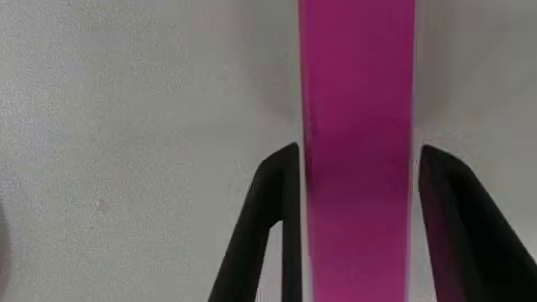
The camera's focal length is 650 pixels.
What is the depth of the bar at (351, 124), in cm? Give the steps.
Physical size ~ 1.9 cm
Endpoints: (303, 124), (412, 124)
Size in pixels = 412 - 303 = 109 px
Depth = focal length * physical size / size in pixels = 650 * 1.9 / 109 = 11.3 cm
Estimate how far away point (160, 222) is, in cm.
14.2
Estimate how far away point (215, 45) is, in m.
0.13
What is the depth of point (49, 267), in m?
0.15
